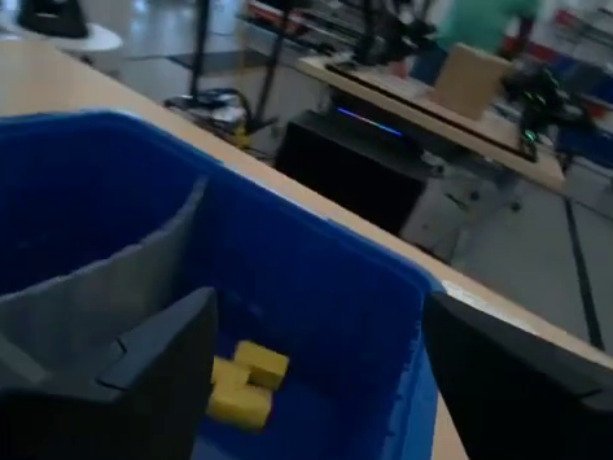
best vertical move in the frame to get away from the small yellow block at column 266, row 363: up
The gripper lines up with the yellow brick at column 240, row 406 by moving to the left.
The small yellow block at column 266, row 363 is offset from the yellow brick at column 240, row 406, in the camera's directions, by 0.9 inches right, 1.2 inches up and 1.5 inches forward.
